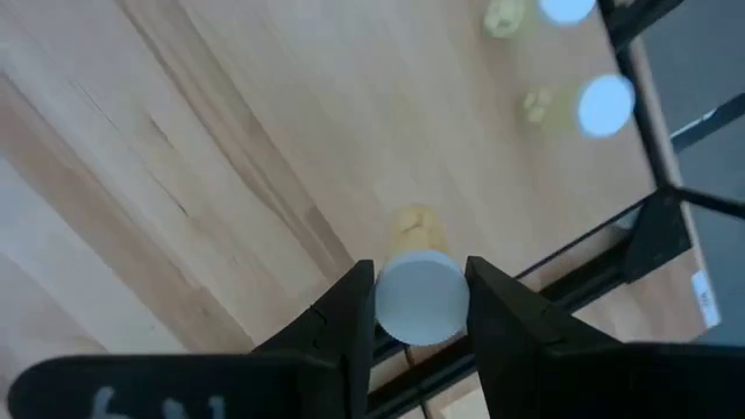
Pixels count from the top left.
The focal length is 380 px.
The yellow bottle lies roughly 1.4 centimeters from the fingertips.
